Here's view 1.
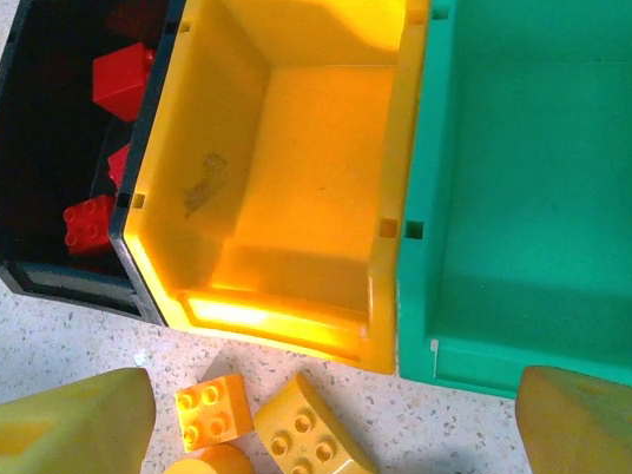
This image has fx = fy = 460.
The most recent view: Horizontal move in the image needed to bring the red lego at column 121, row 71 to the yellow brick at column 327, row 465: right.
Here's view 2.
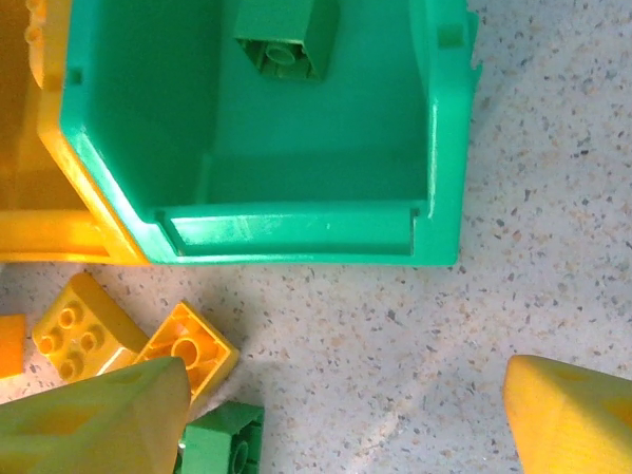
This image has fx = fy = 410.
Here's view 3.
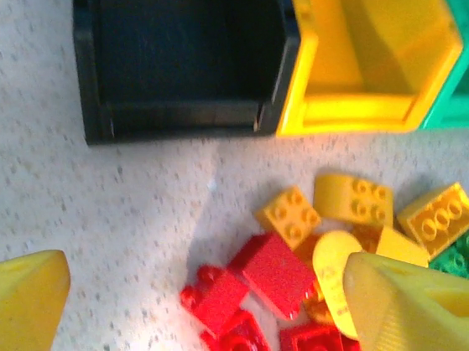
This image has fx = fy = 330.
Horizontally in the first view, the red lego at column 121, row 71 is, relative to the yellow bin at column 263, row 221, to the left.
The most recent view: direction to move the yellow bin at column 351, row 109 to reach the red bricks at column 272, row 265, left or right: left
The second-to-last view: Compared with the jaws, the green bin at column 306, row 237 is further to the left in the image.
